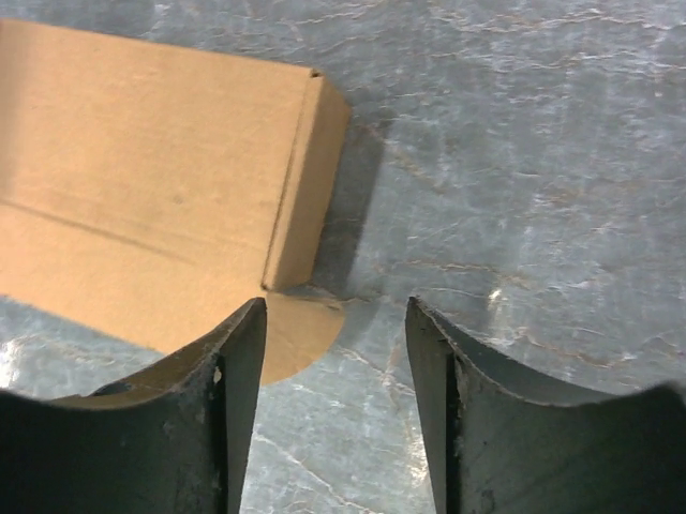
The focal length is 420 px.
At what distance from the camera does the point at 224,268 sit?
0.180 m

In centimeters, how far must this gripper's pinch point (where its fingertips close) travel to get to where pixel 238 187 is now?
6.8

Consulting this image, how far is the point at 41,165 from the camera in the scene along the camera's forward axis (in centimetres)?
20.3

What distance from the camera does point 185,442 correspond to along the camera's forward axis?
0.235 feet

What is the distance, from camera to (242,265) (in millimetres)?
178

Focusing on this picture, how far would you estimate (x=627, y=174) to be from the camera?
0.186 m

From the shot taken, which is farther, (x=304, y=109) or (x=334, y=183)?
(x=334, y=183)

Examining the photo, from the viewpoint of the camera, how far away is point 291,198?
17.1 centimetres

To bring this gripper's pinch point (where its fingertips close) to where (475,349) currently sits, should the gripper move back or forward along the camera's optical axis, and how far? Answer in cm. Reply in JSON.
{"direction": "back", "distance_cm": 5.3}

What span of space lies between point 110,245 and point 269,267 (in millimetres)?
82

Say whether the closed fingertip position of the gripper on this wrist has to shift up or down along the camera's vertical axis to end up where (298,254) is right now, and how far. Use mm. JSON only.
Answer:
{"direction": "up", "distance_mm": 20}

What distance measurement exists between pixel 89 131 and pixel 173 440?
0.181 meters

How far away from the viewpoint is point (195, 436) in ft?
0.251

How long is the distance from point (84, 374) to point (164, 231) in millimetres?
146

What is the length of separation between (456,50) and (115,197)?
176 mm

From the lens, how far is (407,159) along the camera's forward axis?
0.687 ft

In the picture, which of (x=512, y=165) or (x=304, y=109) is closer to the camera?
(x=304, y=109)

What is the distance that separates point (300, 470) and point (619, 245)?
0.650 ft

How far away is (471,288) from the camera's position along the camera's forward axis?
0.205m

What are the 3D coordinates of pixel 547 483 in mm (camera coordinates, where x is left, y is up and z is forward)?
(-28, -31, 57)

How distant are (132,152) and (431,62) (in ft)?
0.485

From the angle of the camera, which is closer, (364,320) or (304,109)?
(304,109)

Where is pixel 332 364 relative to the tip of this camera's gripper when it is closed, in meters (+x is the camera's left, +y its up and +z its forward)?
(0.002, -0.039, 0.075)

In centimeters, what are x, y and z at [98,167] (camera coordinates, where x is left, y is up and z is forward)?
(11.4, 4.2, 19.4)

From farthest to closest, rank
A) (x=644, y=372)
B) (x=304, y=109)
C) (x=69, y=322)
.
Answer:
(x=69, y=322)
(x=644, y=372)
(x=304, y=109)

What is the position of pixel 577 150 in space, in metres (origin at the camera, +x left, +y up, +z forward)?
(-0.108, 0.049, 0.190)

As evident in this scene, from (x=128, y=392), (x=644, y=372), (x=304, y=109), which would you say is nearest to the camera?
(x=128, y=392)
